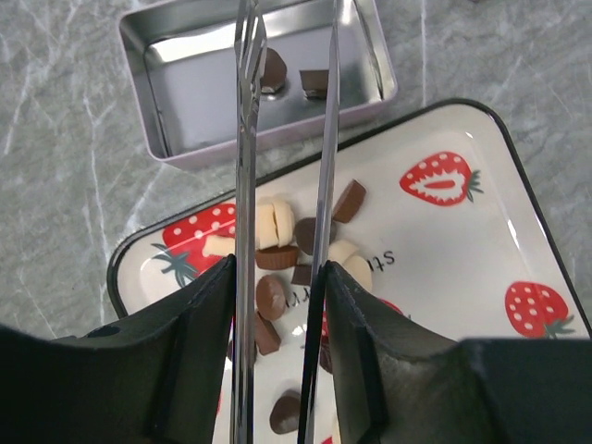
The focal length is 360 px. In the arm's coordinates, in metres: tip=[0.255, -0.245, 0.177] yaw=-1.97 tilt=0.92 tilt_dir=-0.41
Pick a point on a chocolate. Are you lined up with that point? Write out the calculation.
Chocolate: pixel (352, 198)
Where the gripper would land if it went straight down: (286, 253)
Offset right in the image ≈ 0.052 m
Offset up in the image ≈ 0.044 m
Image right, in the arm's axes = (cos(yaw), sin(yaw)) = (cos(-1.97), sin(-1.97)) = (-0.389, -0.921)
Image up, in the arm's axes = (-sin(yaw), cos(yaw)) = (0.921, -0.389)
Move = offset right × image right + offset up × image up = 0.052 × (-0.389, -0.921) + 0.044 × (0.921, -0.389) = (0.020, -0.065) m
Target = tip + move = (0.255, -0.245) + (0.020, -0.065) = (0.275, -0.310) m
Length of the move = √(0.020² + (-0.065)²) = 0.068 m
Lined up (within 0.02 m)? 0.068 ≥ 0.02, so no
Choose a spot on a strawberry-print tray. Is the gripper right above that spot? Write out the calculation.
Strawberry-print tray: pixel (449, 228)
Where the gripper would land if it went straight down: (286, 253)
Offset right in the image ≈ 0.138 m
Offset up in the image ≈ 0.021 m
Image right, in the arm's axes = (cos(yaw), sin(yaw)) = (cos(-1.97), sin(-1.97)) = (-0.389, -0.921)
Image up, in the arm's axes = (-sin(yaw), cos(yaw)) = (0.921, -0.389)
Move = offset right × image right + offset up × image up = 0.138 × (-0.389, -0.921) + 0.021 × (0.921, -0.389) = (-0.034, -0.135) m
Target = tip + move = (0.255, -0.245) + (-0.034, -0.135) = (0.221, -0.380) m
Length of the move = √((-0.034)² + (-0.135)²) = 0.139 m
Lined up (within 0.02 m)? 0.139 ≥ 0.02, so no
